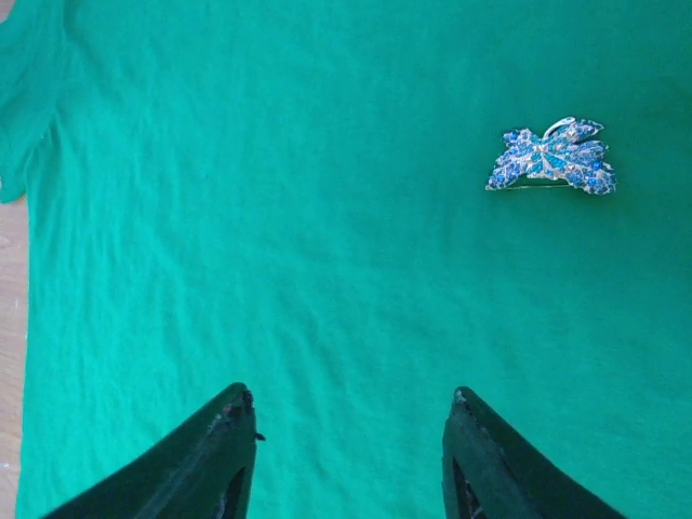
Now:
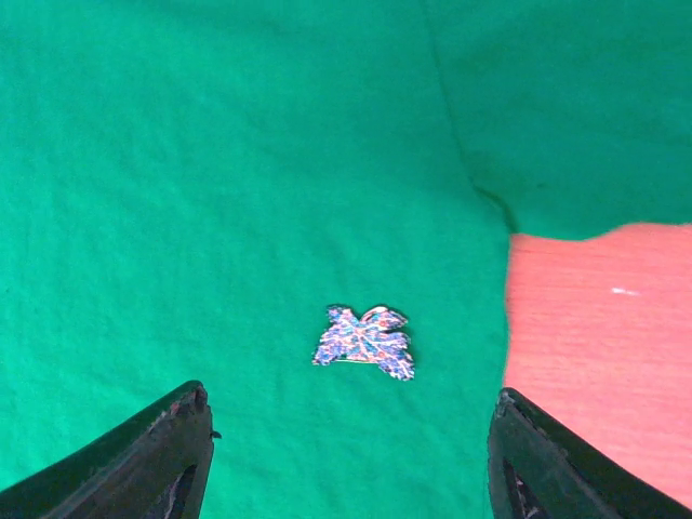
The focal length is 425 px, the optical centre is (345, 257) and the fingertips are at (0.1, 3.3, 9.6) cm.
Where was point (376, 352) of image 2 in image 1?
[564, 166]
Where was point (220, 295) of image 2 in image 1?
[385, 143]
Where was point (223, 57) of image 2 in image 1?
out of view
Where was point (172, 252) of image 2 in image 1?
[342, 111]
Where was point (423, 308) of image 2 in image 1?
[625, 108]
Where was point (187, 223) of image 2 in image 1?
[356, 80]
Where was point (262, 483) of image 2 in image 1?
[425, 343]
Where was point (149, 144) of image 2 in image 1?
[326, 17]
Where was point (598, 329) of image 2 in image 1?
out of view
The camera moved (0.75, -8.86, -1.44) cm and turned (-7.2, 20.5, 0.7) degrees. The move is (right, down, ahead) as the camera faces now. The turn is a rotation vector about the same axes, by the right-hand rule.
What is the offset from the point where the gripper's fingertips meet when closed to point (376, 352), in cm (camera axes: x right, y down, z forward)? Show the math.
In image 1: (564, 166)
Lens distortion: small
With the camera's turn undone = (564, 166) rotated by (7.2, -20.5, -0.7) degrees = (398, 119)
Disparity in y = 119 − 352 = -233 px
Pixels from centre = 119 − 257 = -138 px
Depth = (focal length × move down − pixels from centre × move ahead) ÷ disparity = (425 × (-8.86) − (-138) × (-1.44)) ÷ (-233) = (-3765.5 − 198.72) ÷ (-233) = -3964.22 ÷ (-233) = 17.0 cm
Right of the camera = (x − centre x) × depth ÷ focal length = (376 − 345) × 17.0 ÷ 425 = 1.2 cm
Down from the camera = (y − centre y) × depth ÷ focal length = (352 − 257) × 17.0 ÷ 425 = 3.8 cm
Offset = (right, down, depth) − fingertips = (1.2, 3.8, 17.0) − (0.1, 3.3, 9.6) = (1.1, 0.5, 7.4) cm
Between the fingers? no
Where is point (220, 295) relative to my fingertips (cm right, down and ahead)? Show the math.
In image 1: (385, 143)
Lens distortion: small
With the camera's turn undone = (385, 143) rotated by (7.2, -20.5, -0.7) degrees = (226, 79)
Disparity in y = 79 − 295 = -216 px
Pixels from centre = 79 − 257 = -178 px
Depth = (focal length × move down − pixels from centre × move ahead) ÷ disparity = (425 × (-8.86) − (-178) × (-1.44)) ÷ (-216) = (-3765.5 − 256.32) ÷ (-216) = -4021.82 ÷ (-216) = 18.6 cm
Right of the camera = (x − centre x) × depth ÷ focal length = (220 − 345) × 18.6 ÷ 425 = -5.5 cm
Down from the camera = (y − centre y) × depth ÷ focal length = (295 − 257) × 18.6 ÷ 425 = 1.7 cm
Offset = (right, down, depth) − fingertips = (-5.5, 1.7, 18.6) − (0.1, 3.3, 9.6) = (-5.6, -1.6, 9.0) cm
Between the fingers? no
